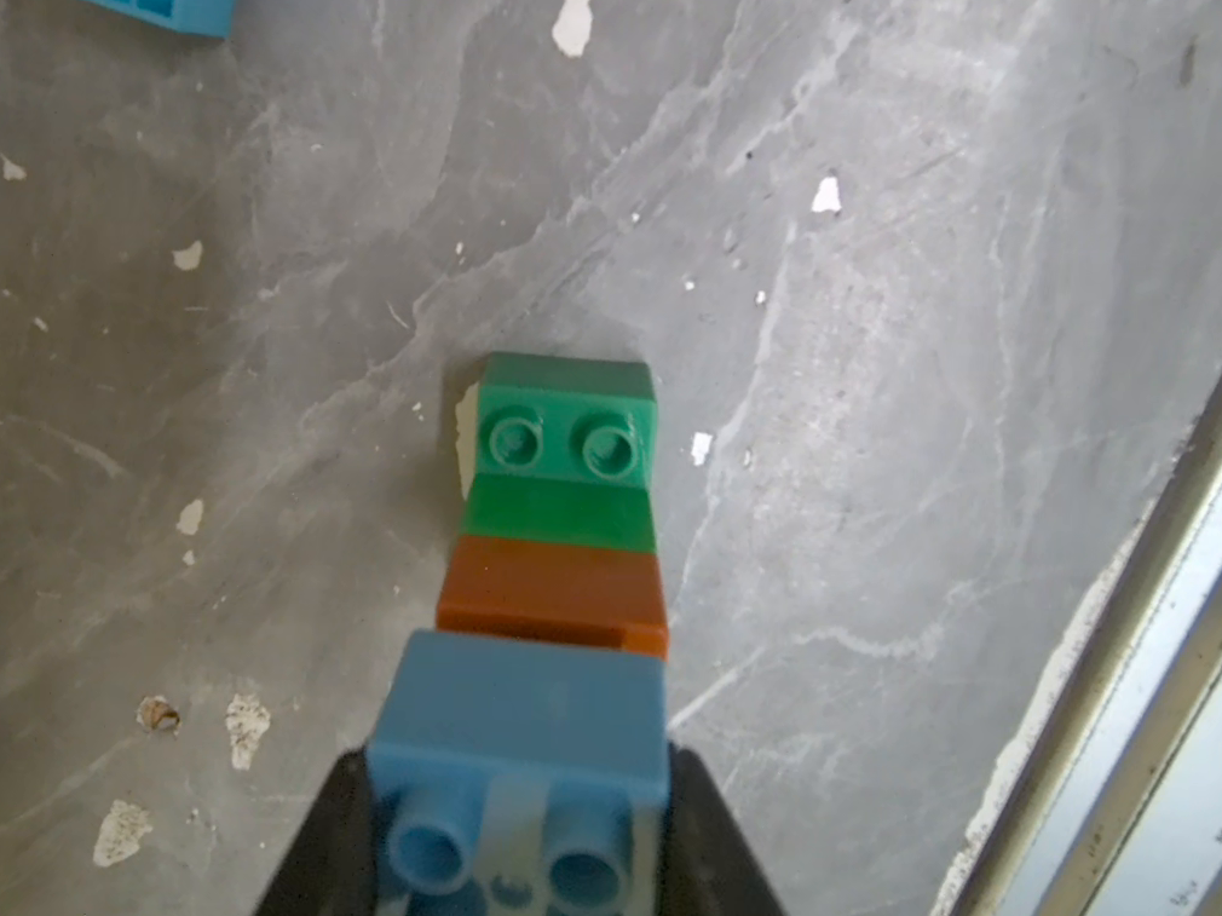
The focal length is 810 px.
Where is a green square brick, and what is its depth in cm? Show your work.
Location: (560, 414)
Endpoints: (478, 415), (655, 427)
Size in pixels = sqrt((655 - 478)**2 + (427 - 415)**2) = 177 px
Real size ~ 3.0 cm
Distance = focal length * real size / size in pixels = 810 * 3.0 / 177 = 13.7 cm
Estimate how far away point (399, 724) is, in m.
0.084
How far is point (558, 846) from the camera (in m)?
0.077
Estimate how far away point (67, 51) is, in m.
0.153
